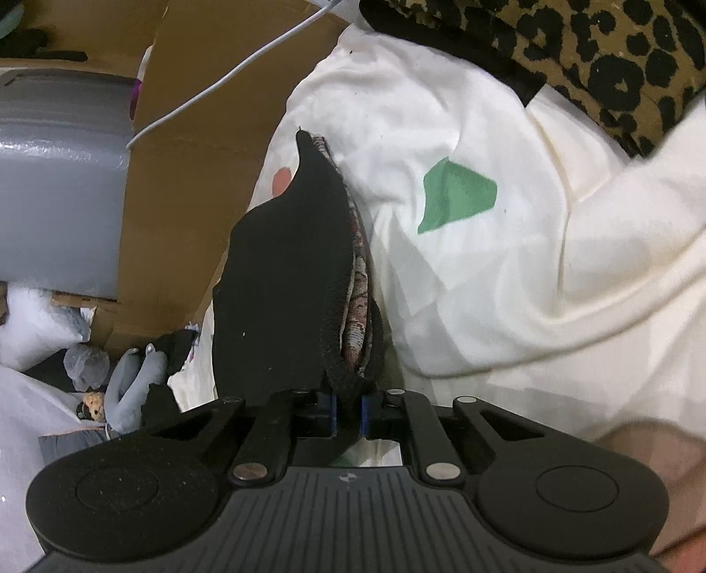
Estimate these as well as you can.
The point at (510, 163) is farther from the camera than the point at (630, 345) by 4.0 centimeters.
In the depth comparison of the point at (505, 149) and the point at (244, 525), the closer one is the point at (244, 525).
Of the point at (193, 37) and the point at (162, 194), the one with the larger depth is the point at (162, 194).
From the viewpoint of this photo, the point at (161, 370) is 70.5 centimeters away.
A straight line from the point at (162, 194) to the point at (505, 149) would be 51.8 centimeters long.
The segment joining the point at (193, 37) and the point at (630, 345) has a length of 46.4 centimeters.
